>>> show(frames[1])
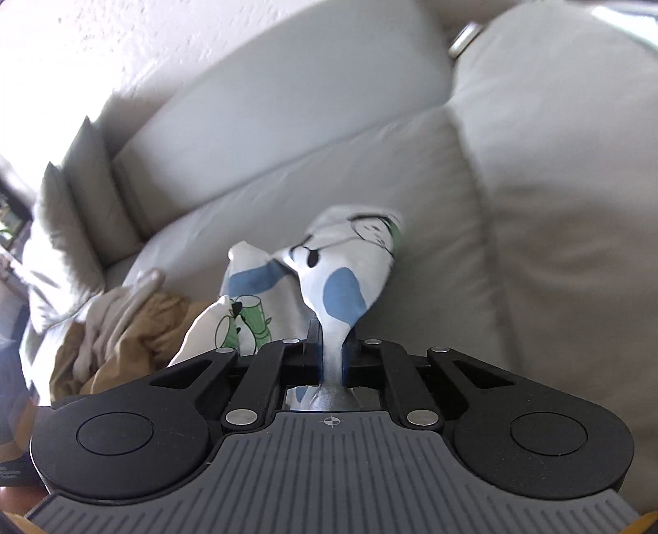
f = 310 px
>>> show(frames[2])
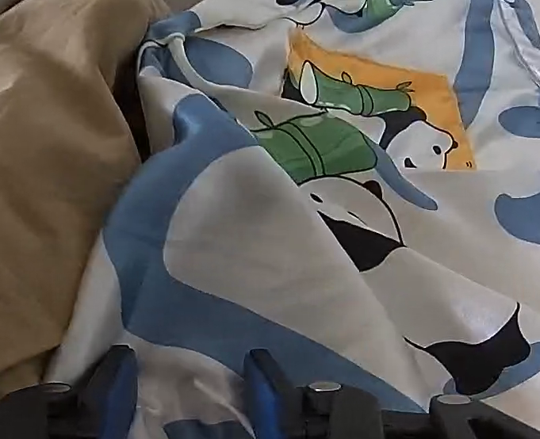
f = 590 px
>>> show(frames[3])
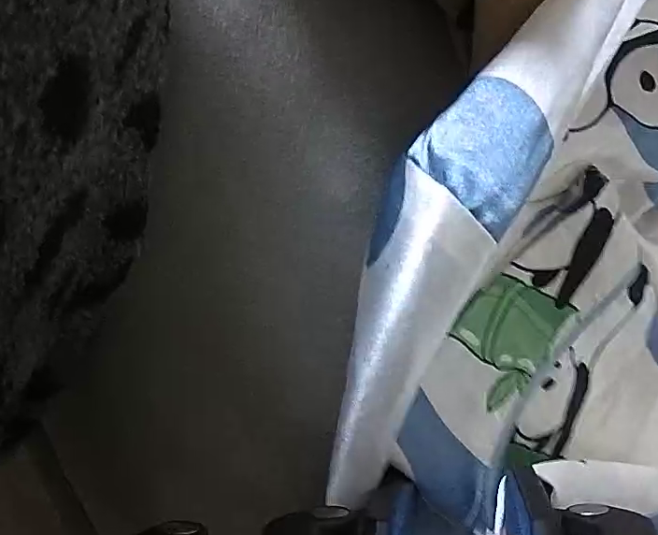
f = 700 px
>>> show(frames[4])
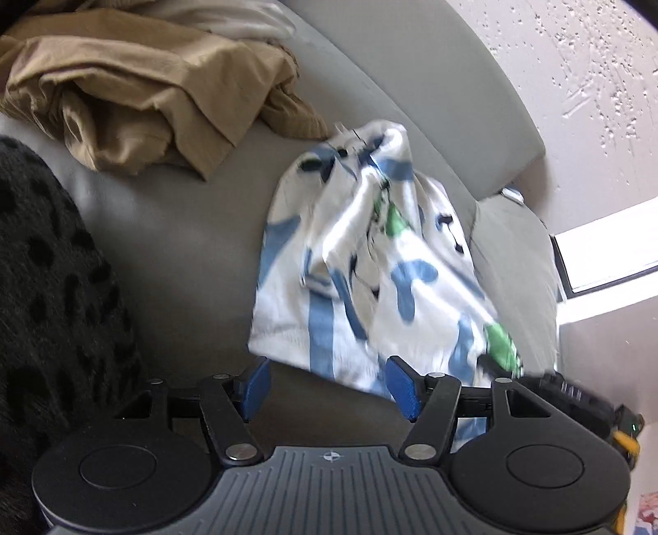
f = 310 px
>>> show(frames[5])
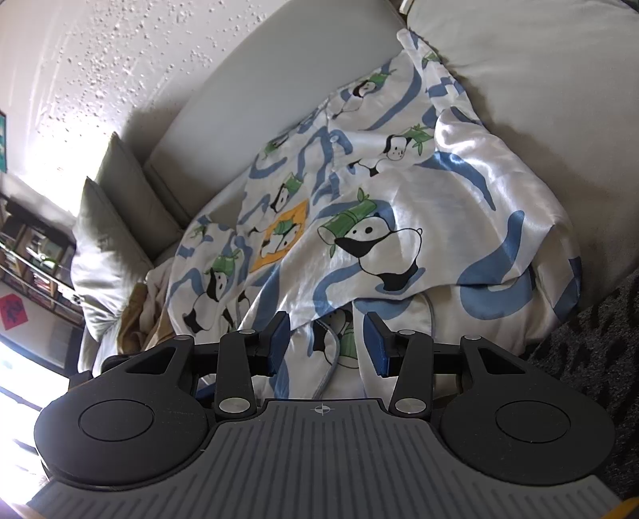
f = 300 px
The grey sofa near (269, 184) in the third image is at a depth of 14.9 cm.
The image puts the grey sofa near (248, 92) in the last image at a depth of 60.2 cm.
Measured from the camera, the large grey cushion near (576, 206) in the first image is 18.3 cm away.
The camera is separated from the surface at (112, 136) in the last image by 77.0 cm.
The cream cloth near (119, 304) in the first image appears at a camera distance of 45.5 cm.
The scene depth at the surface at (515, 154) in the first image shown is 25.4 cm.
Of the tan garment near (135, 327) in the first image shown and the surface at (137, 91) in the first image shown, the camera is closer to the tan garment near (135, 327) in the first image shown.
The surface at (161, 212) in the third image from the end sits 13.7 cm from the camera.
